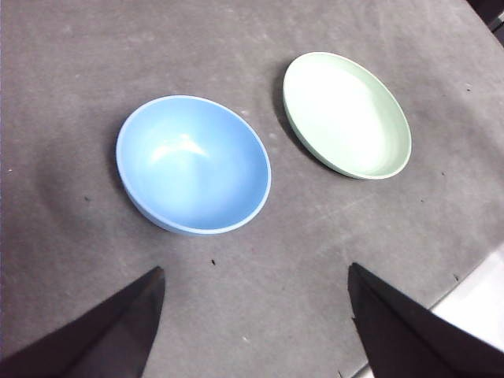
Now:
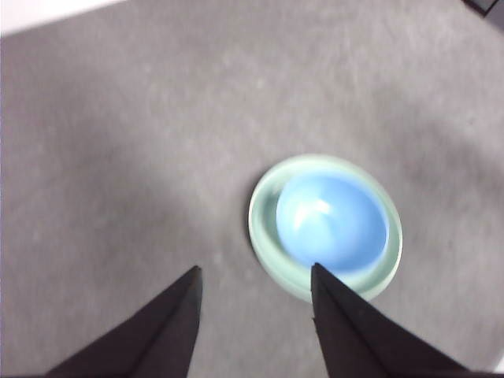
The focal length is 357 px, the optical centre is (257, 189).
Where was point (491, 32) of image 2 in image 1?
[489, 35]
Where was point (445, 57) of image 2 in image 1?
[453, 36]
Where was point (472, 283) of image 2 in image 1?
[456, 207]
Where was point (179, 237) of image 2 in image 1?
[210, 82]
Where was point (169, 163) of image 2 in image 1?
[208, 18]
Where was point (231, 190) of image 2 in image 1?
[264, 63]
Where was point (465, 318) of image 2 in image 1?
[449, 231]
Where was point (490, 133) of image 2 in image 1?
[481, 104]
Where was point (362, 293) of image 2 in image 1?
[370, 182]
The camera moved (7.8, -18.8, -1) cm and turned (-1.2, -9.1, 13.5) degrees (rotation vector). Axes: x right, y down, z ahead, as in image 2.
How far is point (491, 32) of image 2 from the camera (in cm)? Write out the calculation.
Same point in image 1: (489, 35)
Lens distortion: small
With the camera's turn undone = (489, 35) rotated by (1.2, 9.1, -13.5) degrees = (531, -57)
Disparity in y = -57 - 32 = -89 px
Pixels from centre = -57 - 189 = -246 px
Depth = (focal length * move down - pixels from centre * move ahead) / disparity = (357 * (-18.8) - (-246) * (-1)) / (-89) = (-6711.6 - 246) / (-89) = -6957.6 / (-89) = 78.2 cm
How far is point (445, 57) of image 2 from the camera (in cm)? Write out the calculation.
Same point in image 1: (453, 36)
Lens distortion: small
With the camera's turn undone = (453, 36) rotated by (1.2, 9.1, -13.5) degrees = (488, -42)
Disparity in y = -42 - 57 = -99 px
Pixels from centre = -42 - 189 = -231 px
Depth = (focal length * move down - pixels from centre * move ahead) / disparity = (357 * (-18.8) - (-231) * (-1)) / (-99) = (-6711.6 - 231) / (-99) = -6942.6 / (-99) = 70.1 cm
